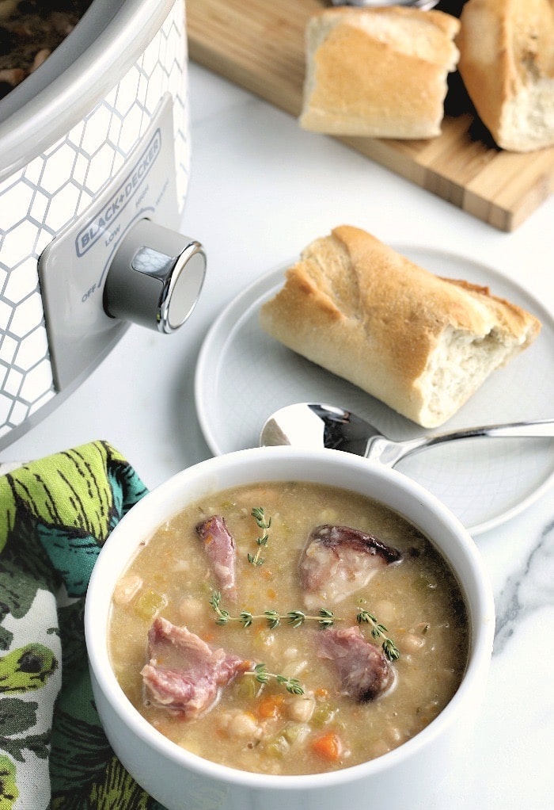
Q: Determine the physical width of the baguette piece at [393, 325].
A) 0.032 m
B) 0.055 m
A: B
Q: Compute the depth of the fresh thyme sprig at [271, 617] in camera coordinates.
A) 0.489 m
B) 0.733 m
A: A
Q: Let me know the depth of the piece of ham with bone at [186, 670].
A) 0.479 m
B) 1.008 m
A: A
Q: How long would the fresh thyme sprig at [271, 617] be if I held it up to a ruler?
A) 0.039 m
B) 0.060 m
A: A
